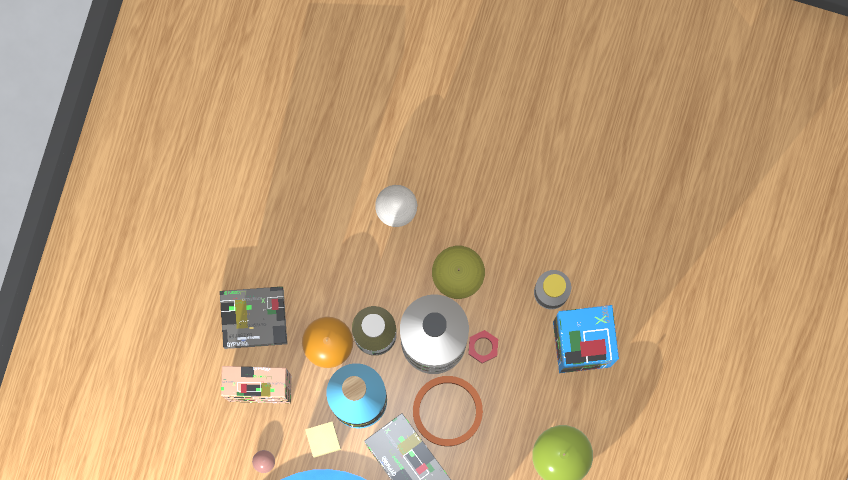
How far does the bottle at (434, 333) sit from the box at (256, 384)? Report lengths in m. 0.3
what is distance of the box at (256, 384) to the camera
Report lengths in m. 3.9
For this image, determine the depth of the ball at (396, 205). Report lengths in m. 4.1
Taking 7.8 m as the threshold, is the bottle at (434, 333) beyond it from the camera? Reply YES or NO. NO
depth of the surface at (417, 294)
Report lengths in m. 4.1
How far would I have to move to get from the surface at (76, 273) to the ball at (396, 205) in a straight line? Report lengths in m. 0.4
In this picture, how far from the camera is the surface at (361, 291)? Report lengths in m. 4.1
